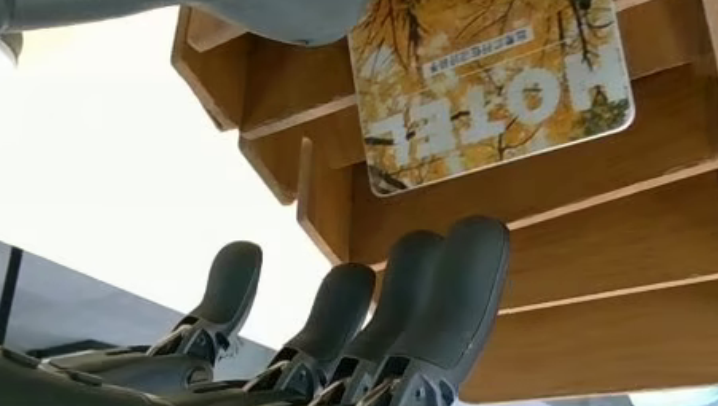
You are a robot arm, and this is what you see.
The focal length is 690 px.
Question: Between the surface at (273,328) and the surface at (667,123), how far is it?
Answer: 19.8 inches

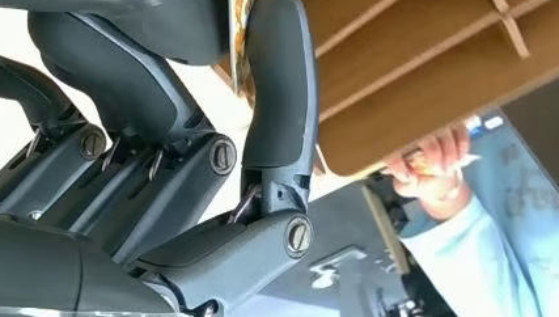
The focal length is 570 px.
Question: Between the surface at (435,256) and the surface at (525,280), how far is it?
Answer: 5.0 inches

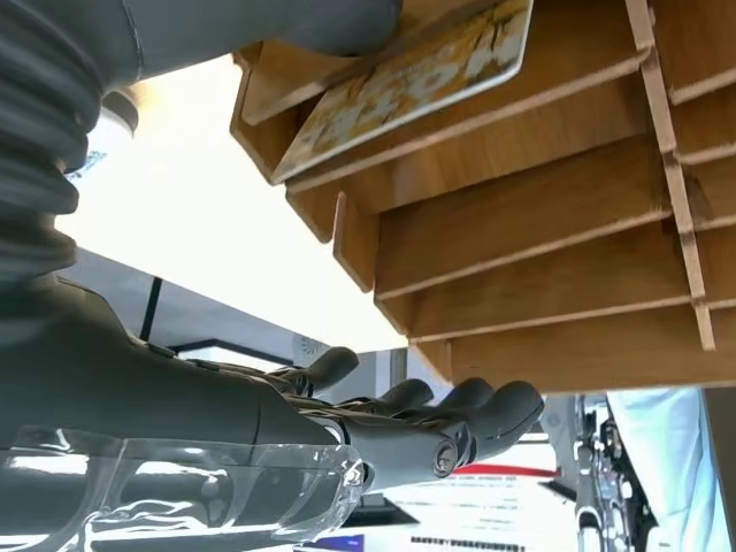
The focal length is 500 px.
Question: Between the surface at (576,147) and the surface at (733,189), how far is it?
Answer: 1.7 inches

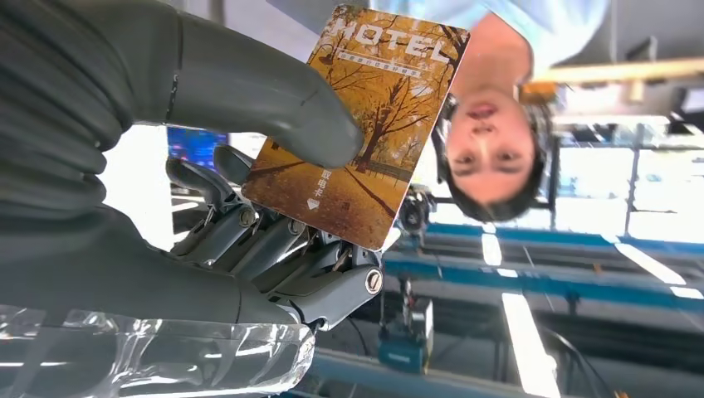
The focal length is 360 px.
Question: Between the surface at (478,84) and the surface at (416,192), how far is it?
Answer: 53.9 inches

